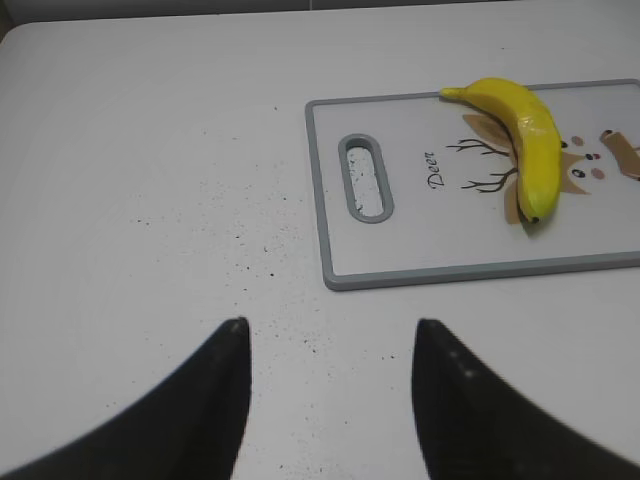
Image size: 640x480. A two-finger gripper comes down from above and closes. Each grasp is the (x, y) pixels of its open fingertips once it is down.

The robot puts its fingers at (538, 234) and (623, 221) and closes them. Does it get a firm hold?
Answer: No

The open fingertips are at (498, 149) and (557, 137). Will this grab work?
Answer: Yes

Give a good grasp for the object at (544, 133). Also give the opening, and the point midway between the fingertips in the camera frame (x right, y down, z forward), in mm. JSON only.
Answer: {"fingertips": [[478, 127], [556, 116]], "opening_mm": 79, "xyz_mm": [190, -97, 476]}

